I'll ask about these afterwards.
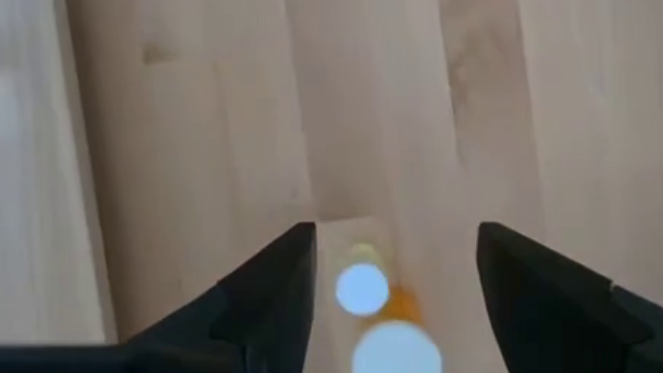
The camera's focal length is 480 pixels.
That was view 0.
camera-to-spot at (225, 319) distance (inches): 2.5
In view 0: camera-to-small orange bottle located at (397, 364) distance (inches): 9.5
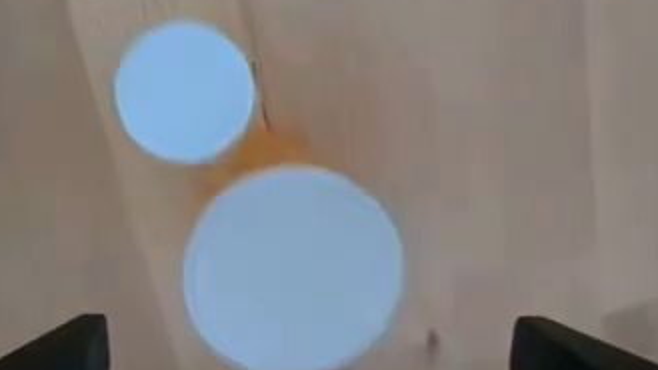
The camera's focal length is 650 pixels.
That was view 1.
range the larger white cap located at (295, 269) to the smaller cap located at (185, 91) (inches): 1.6
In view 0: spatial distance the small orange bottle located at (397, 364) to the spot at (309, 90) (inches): 6.5
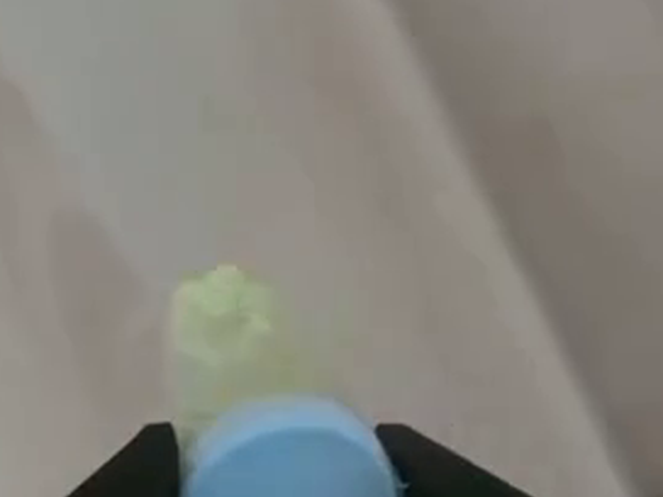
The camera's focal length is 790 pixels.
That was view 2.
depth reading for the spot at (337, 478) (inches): 3.4
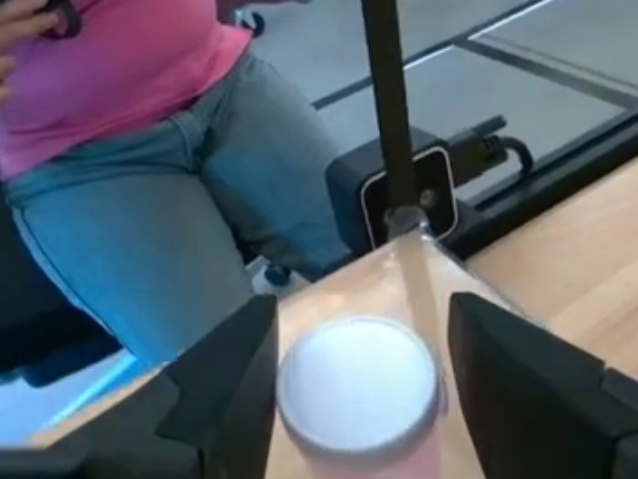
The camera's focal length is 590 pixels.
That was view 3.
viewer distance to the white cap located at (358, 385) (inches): 3.9
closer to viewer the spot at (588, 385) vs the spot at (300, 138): spot at (588, 385)
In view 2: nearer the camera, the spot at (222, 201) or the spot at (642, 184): spot at (222, 201)
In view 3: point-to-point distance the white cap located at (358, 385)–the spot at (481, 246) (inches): 7.4
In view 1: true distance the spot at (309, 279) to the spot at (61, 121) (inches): 3.6
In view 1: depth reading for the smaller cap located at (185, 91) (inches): 4.7
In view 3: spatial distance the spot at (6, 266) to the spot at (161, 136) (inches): 10.6
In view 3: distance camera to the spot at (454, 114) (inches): 71.5
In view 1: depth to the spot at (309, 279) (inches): 5.1
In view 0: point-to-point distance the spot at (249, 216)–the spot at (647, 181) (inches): 9.7
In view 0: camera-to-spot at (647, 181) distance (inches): 11.1
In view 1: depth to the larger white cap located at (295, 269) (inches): 5.1
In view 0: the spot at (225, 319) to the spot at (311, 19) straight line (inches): 10.1
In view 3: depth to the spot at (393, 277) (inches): 7.8
